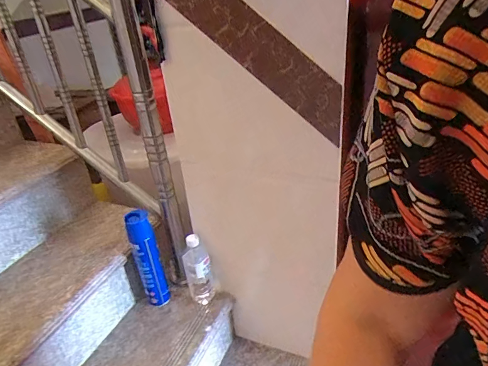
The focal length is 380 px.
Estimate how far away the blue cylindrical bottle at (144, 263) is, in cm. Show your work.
Edge pixels: (133, 209), (161, 306)
True size: about 26.5 cm
Apparent size = sqrt((161 - 133)^2 + (306 - 209)^2) = 101 px
Depth = focal length * true size / apparent size = 380 * 26.5 / 101 = 99.7 cm
